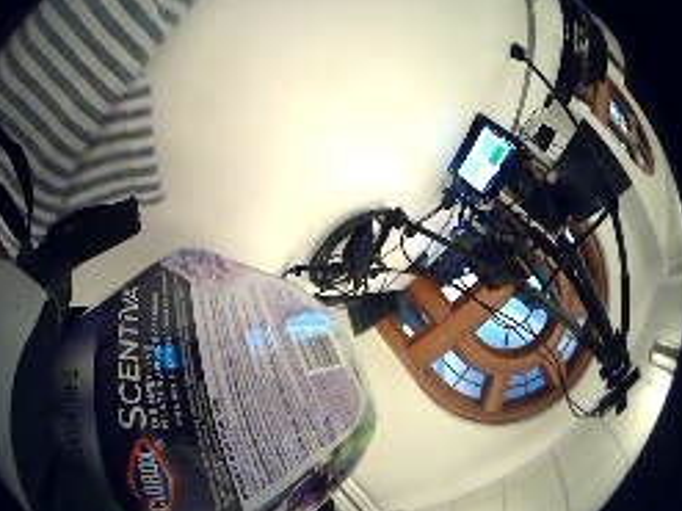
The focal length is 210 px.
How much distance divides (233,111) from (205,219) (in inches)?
3.36

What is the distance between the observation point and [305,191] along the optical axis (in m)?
0.20

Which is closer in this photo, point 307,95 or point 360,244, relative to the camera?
point 307,95

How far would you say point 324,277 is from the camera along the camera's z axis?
0.36 metres

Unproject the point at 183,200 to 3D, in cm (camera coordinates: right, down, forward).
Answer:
(-11.0, -4.1, 12.0)

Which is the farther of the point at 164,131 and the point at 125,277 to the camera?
the point at 125,277

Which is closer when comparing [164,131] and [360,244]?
[164,131]

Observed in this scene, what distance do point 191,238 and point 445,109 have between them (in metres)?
0.34

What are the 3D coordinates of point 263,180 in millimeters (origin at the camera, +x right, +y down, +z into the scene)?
(-61, -62, 157)

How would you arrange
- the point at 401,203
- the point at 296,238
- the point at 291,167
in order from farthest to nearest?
the point at 401,203 > the point at 296,238 > the point at 291,167

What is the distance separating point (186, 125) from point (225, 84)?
0.03 metres

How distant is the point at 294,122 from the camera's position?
0.448 feet

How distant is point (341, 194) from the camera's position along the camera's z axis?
23.8cm

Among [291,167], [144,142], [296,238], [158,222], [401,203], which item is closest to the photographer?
[144,142]

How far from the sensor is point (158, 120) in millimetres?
74

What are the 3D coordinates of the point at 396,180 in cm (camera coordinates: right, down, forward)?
(8.2, -10.8, 29.4)

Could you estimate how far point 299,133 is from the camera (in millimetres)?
147

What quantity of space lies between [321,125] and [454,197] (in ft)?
1.34

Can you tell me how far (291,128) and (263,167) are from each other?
0.04 meters

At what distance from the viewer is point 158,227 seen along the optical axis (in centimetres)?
11.7

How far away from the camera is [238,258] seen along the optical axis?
0.20 meters

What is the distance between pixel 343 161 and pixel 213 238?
144 millimetres

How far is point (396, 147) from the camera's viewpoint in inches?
9.32
